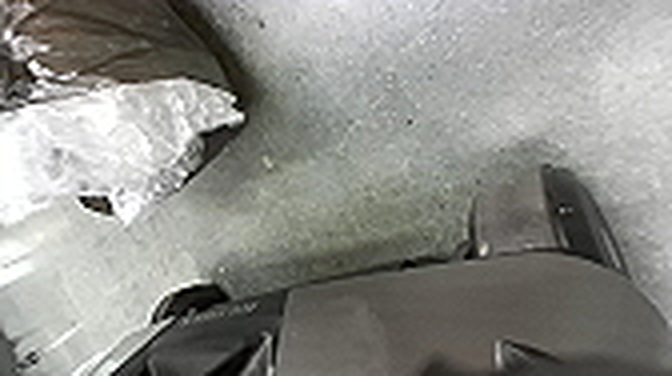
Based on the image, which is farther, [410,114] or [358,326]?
[410,114]

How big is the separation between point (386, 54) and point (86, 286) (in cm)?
112.9

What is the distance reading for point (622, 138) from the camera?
28.7cm

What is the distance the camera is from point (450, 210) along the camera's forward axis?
1.258ft

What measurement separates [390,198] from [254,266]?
11.46 inches

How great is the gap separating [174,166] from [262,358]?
1.005ft

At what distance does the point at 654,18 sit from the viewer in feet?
0.839

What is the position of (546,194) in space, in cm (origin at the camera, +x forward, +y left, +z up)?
(24.3, -14.2, -0.4)

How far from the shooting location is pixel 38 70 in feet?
1.003

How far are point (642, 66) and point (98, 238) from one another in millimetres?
1049

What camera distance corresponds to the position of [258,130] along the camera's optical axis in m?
0.487

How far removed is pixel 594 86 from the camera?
0.938ft

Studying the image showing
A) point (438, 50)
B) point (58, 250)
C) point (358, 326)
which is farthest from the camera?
point (58, 250)

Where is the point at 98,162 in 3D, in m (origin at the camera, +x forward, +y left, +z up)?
(0.332, 0.218, 0.024)

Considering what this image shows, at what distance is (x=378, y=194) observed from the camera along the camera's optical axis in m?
0.424

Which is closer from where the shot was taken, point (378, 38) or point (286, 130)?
point (378, 38)

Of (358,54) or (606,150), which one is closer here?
(606,150)

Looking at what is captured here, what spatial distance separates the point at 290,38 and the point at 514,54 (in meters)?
0.236

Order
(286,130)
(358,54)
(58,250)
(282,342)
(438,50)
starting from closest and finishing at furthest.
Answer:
(282,342) < (438,50) < (358,54) < (286,130) < (58,250)

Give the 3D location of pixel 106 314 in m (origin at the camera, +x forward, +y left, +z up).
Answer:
(1.055, 0.670, -0.371)

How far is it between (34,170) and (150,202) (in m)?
0.118

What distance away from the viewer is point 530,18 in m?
0.293

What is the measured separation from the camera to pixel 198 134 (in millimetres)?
382
